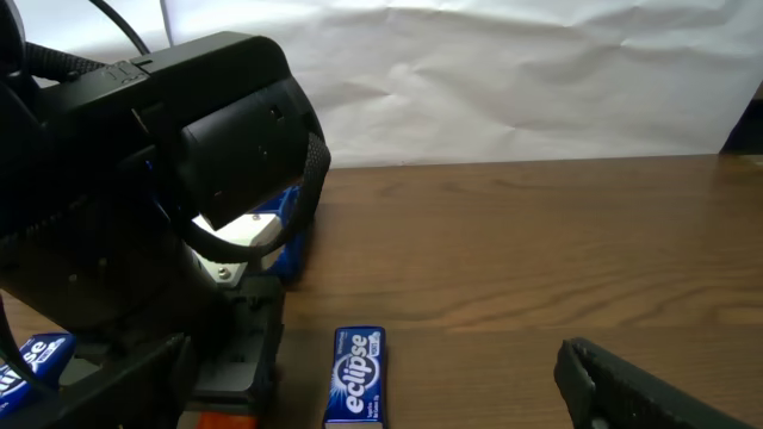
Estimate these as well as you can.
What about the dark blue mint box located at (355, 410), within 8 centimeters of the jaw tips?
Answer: Nope.
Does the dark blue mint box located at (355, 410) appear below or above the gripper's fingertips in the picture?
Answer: Below.
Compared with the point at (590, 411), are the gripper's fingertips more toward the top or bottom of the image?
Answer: Top.
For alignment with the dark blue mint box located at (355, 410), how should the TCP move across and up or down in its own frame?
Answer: 1.6 centimeters left, 14.6 centimeters down.
